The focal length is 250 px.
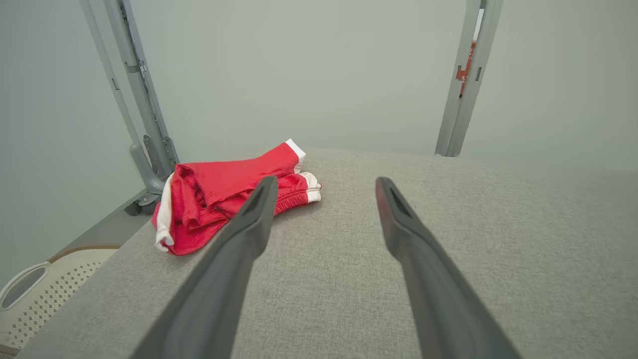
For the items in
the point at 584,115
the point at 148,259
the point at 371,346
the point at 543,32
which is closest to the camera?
the point at 371,346

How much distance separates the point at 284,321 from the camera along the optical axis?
20.4 centimetres

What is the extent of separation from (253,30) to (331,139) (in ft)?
1.290

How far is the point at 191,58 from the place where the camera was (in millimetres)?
759

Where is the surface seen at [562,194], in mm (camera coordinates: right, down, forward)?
(355, 34, 340)

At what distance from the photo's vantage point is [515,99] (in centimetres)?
64.9

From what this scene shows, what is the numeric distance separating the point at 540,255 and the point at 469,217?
7.6 cm

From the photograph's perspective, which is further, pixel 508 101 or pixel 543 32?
pixel 508 101

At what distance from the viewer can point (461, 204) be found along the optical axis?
12.61 inches

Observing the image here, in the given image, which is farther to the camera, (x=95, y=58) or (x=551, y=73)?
(x=95, y=58)

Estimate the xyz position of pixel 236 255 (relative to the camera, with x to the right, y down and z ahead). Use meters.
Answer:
(-0.023, 0.024, 0.069)

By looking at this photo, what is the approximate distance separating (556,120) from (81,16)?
1.333 metres

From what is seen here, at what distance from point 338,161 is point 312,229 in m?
0.181

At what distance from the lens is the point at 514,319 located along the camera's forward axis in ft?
0.639

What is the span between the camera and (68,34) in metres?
0.592

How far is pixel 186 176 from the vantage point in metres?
0.342

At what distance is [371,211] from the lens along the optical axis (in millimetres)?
313

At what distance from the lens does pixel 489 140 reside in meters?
0.716

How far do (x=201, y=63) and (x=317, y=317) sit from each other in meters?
0.816

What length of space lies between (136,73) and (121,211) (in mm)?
472

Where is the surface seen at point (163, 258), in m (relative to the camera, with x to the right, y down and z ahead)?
(-0.172, 0.097, 0.266)

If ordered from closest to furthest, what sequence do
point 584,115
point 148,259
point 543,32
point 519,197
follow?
point 148,259
point 519,197
point 543,32
point 584,115
